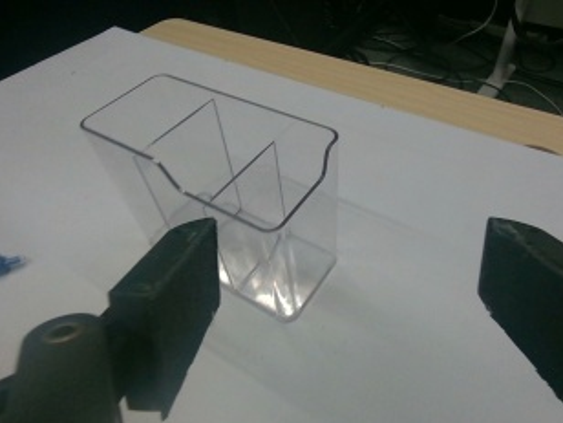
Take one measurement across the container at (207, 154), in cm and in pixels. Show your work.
Physical size ≈ 15.1 cm
Opposite edges: (102, 108), (336, 241)
Size in the image = √((336 - 102)² + (241 - 108)²) = 269 px
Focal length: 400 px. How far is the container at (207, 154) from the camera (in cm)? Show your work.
Depth = focal length × physical size / size in the image = 400 × 15.1 / 269 = 22.5 cm
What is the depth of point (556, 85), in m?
1.50
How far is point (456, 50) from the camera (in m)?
1.73
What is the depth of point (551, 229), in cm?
27.5
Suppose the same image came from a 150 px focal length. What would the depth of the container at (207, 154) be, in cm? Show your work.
Depth = focal length × physical size / size in the image = 150 × 15.1 / 269 = 8.4 cm
